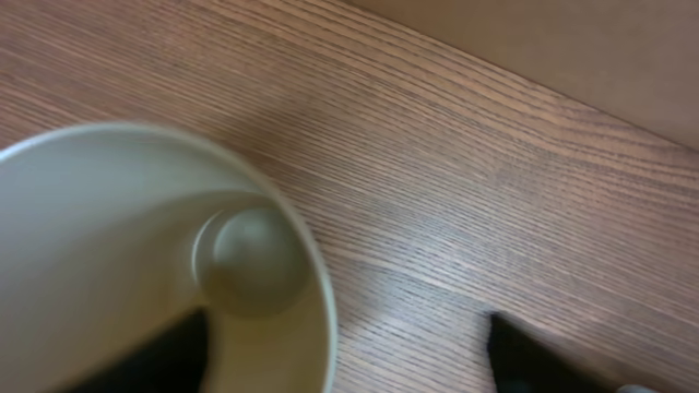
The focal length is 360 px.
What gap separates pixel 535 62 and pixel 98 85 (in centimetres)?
31.1

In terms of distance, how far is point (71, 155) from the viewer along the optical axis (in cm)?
9.2

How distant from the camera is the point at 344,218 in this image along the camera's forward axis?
25.2cm

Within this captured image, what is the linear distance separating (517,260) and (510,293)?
2.4 cm

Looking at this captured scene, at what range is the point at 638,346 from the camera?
0.252 m

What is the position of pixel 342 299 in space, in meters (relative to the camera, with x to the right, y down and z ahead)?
(-0.006, 0.071, 0.246)

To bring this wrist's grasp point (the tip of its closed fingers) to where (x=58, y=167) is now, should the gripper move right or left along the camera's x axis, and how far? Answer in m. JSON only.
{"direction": "left", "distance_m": 0.076}

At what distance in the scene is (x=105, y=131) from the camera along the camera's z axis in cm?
8.7

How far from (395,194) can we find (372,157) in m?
0.032

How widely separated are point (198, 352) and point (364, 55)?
0.236 metres

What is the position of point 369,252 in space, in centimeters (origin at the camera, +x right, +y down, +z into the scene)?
(1.3, 3.9, 25.0)

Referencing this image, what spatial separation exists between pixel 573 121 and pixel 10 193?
12.48 inches

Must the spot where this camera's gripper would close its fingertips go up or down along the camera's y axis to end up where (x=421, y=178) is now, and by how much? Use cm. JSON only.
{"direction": "up", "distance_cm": 4.8}

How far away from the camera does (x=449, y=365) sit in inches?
9.61

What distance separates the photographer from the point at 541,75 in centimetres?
25.2

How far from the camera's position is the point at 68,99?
25.2 centimetres

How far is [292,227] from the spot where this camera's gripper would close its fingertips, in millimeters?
154

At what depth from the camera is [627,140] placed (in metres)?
0.269

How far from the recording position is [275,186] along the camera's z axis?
9.96 inches

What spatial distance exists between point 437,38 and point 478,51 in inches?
1.26

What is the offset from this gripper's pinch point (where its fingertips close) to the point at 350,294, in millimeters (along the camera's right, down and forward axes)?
(0, 33, 151)

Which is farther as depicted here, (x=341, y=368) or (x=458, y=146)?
(x=458, y=146)

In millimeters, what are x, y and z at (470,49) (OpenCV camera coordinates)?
(88, -110, 262)
